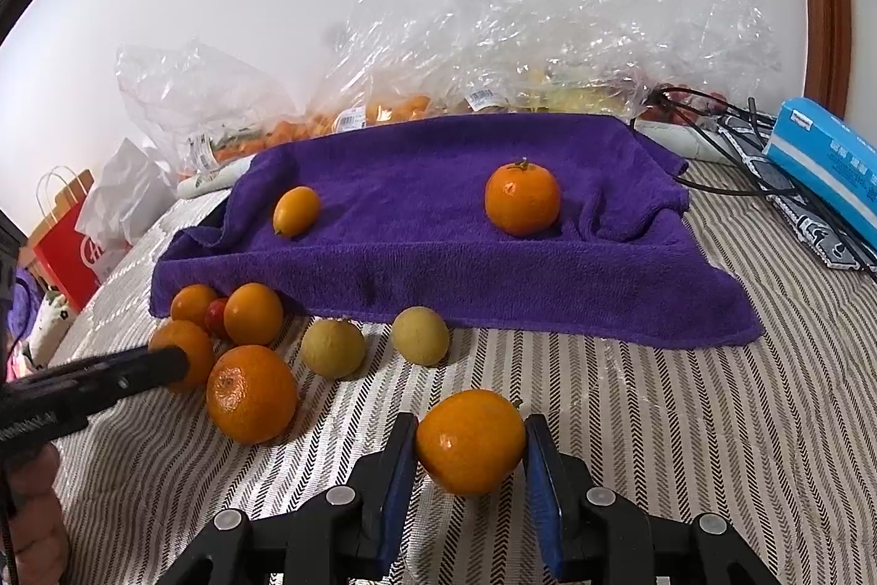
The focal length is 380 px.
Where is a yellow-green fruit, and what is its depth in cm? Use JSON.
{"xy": [420, 335], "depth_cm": 15.3}
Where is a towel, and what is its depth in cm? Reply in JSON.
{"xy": [362, 174], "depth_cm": 31.4}
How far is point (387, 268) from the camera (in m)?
0.17
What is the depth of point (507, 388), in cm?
15.0
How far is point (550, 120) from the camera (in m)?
0.28
